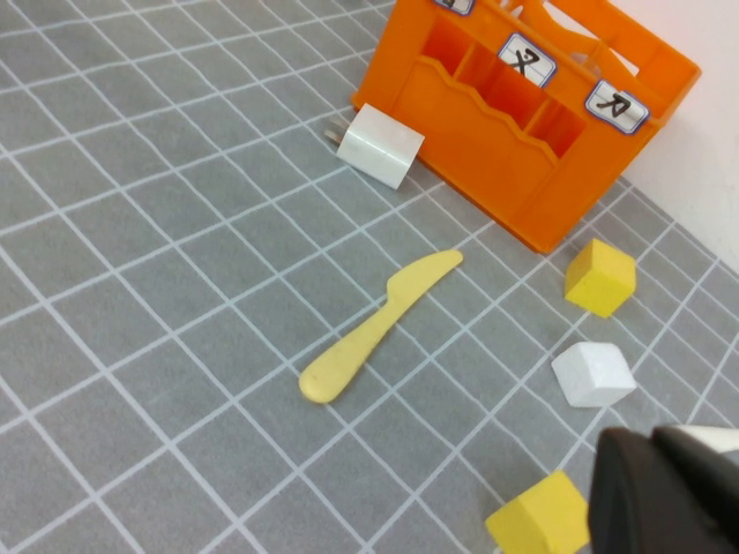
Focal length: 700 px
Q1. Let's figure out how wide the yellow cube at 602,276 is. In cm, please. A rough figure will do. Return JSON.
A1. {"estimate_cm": 5}

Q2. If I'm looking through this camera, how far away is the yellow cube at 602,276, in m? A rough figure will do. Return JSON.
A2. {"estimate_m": 0.47}

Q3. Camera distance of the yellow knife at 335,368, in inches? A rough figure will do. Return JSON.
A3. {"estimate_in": 14}

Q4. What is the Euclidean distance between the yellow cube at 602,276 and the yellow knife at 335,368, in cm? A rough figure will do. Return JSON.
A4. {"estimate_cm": 21}

